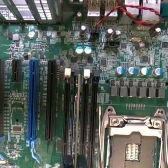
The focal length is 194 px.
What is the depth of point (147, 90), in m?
0.213
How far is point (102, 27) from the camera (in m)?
0.217
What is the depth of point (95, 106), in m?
0.217
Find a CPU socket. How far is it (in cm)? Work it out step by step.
Pixel: (132, 151)
Edge pixels: (100, 144), (167, 147)
Span in the image = √((167 − 100)² + (147 − 144)²) = 67 px
True span ≈ 7.5 cm
Depth = focal length × true span / span in the image = 194 × 7.5 / 67 = 21.7 cm
